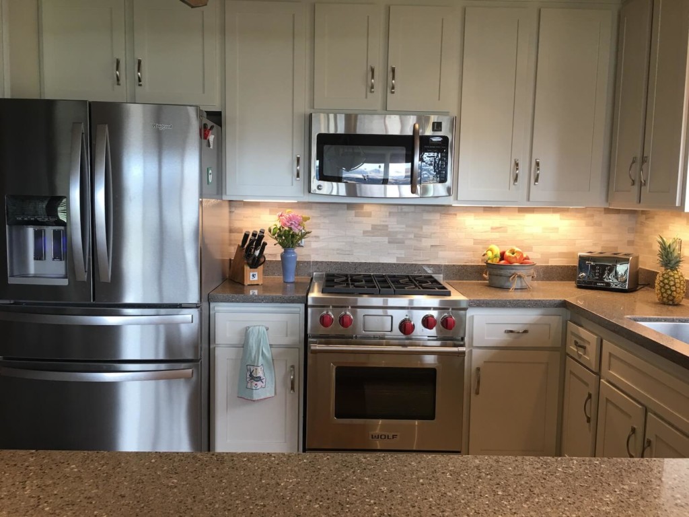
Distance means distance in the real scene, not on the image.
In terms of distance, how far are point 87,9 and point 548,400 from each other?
3.08 meters

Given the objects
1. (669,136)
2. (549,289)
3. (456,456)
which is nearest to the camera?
(456,456)

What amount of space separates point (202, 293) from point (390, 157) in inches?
47.5

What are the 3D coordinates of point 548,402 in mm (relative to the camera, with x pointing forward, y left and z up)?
(2965, -1023, -722)

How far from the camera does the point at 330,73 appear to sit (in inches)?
123

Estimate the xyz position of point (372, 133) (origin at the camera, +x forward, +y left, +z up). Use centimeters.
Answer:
(312, -15, 66)

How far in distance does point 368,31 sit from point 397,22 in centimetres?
16

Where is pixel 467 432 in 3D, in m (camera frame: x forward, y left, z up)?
(2.99, -0.62, -0.88)

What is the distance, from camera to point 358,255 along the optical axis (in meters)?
3.55

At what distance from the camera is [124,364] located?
9.04ft

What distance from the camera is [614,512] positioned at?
35.0 inches

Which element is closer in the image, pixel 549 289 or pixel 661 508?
pixel 661 508

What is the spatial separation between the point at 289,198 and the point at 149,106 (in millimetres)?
883

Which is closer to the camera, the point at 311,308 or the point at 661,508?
the point at 661,508

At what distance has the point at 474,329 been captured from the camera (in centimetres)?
294

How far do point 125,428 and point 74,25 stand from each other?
2052mm

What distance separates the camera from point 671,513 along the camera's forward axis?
35.0 inches

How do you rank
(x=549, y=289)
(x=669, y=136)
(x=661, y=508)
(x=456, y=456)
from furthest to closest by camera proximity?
1. (x=549, y=289)
2. (x=669, y=136)
3. (x=456, y=456)
4. (x=661, y=508)

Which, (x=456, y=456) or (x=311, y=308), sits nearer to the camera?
(x=456, y=456)

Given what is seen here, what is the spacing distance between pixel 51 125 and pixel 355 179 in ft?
4.83

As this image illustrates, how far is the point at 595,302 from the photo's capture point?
9.38ft

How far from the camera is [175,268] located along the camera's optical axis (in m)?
2.73

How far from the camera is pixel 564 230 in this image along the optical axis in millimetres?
3531
